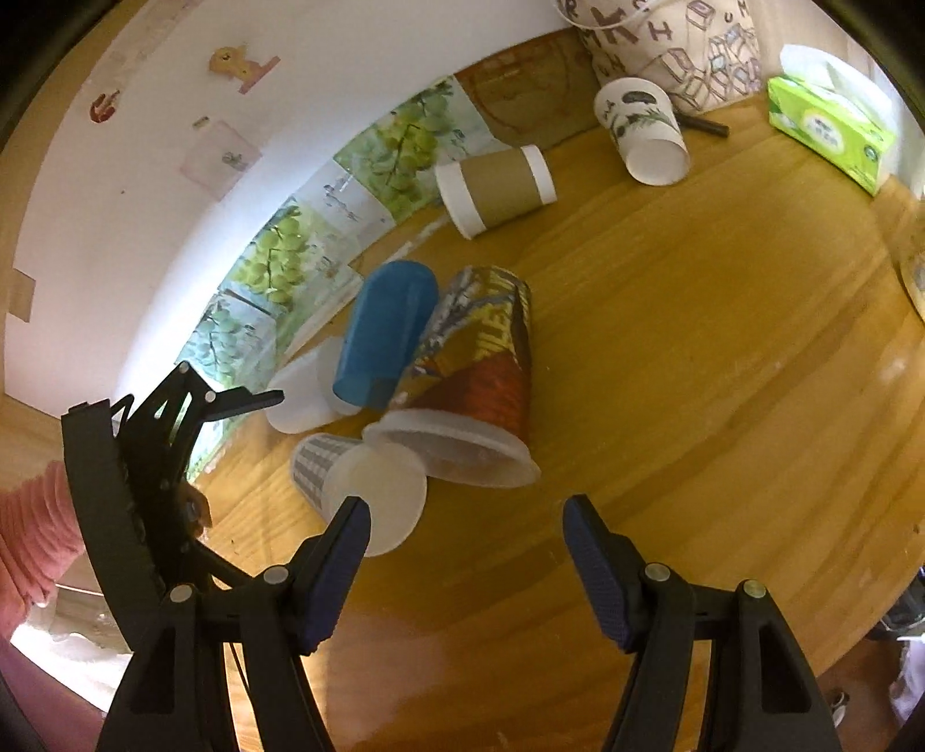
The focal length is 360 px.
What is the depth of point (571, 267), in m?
0.229
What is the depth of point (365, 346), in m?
0.217
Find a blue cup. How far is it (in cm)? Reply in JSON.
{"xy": [396, 301], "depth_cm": 22.9}
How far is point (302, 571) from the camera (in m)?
0.077
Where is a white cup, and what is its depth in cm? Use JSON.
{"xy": [643, 131], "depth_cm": 17.3}
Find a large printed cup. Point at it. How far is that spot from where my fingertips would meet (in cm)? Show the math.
Where the fingertips would meet: at (471, 507), depth ~ 12.9 cm
Large printed cup: at (461, 403), depth ~ 14.8 cm
Forward = object depth - fingertip depth = 14.8 - 12.9 = 1.9 cm
Right of the fingertips ~ -0.4 cm
Down from the fingertips ~ -3.9 cm
Distance = sqrt(forward**2 + right**2 + down**2) = sqrt(1.9**2 + (-0.4)**2 + (-3.9)**2) = 4.4 cm
